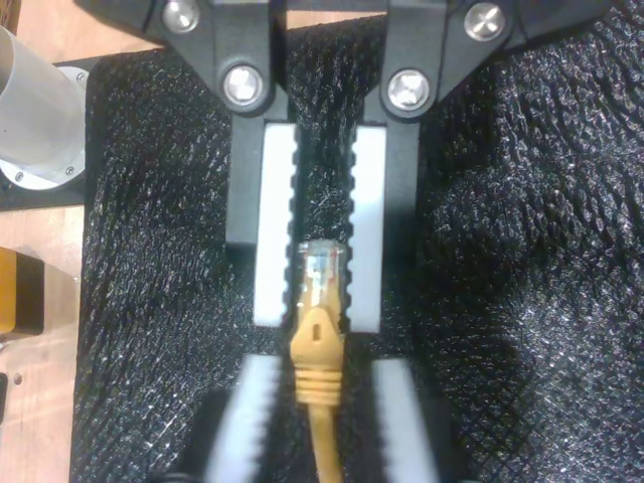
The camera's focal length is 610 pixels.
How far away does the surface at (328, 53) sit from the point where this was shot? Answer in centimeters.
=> 44
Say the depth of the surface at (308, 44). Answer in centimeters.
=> 45
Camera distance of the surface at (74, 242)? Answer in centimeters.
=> 58
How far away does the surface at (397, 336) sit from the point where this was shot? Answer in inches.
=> 16
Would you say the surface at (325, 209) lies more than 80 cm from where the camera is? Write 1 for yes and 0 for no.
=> 0
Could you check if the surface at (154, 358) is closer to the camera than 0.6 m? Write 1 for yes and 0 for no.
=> 1
